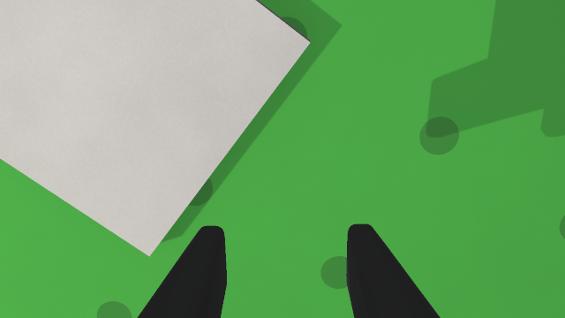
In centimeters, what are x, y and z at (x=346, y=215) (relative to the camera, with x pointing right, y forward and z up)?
(2.1, 18.0, -1.8)

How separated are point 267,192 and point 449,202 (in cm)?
5.8

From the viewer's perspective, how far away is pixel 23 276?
0.189 m

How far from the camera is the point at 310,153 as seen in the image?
175 mm

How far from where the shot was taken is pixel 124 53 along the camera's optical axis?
0.517ft

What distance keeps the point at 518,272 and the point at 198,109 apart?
0.383ft

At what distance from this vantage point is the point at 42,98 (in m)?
0.162

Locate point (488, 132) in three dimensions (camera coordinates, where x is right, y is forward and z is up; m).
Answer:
(0.063, 0.172, 0.008)

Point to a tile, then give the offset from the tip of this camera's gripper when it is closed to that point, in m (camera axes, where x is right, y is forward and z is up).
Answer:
(134, 99), offset (-0.043, 0.037, 0.039)

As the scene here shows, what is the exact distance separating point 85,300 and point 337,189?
0.307 feet

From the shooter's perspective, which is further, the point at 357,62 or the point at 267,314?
the point at 267,314

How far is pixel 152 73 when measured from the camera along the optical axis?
15.9cm

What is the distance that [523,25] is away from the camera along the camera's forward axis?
163 mm

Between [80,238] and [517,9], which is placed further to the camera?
[80,238]

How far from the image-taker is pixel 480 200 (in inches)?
7.02

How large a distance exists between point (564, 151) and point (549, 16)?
0.042 metres

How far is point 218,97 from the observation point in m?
0.161
